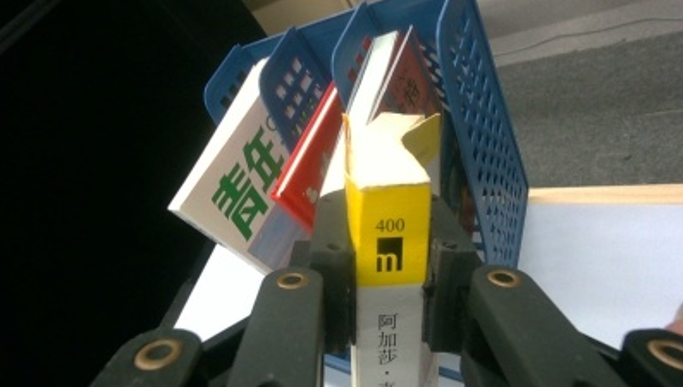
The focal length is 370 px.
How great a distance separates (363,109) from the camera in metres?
0.268

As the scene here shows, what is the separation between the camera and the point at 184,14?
134.9 centimetres

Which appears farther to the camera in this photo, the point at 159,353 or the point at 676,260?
the point at 676,260

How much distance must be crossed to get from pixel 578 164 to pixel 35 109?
5.399 ft

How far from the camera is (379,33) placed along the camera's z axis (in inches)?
12.77

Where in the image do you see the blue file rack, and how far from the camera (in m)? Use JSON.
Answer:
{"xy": [482, 124], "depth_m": 0.297}

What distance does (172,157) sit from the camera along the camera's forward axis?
1.473 meters

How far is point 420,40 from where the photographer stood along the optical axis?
321mm

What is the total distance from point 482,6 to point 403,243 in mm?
2060

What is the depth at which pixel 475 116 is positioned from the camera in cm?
28.3

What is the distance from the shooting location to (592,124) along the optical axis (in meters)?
1.162

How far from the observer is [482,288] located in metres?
0.070

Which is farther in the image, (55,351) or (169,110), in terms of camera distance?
(169,110)

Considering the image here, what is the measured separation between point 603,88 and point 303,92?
1.255 meters

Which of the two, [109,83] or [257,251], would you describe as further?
[109,83]

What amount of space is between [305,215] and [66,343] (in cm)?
137.5

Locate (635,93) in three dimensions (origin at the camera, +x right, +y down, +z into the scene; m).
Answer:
(0.913, -0.310, 1.147)

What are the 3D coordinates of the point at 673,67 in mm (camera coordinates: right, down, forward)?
(1015, -384, 1132)
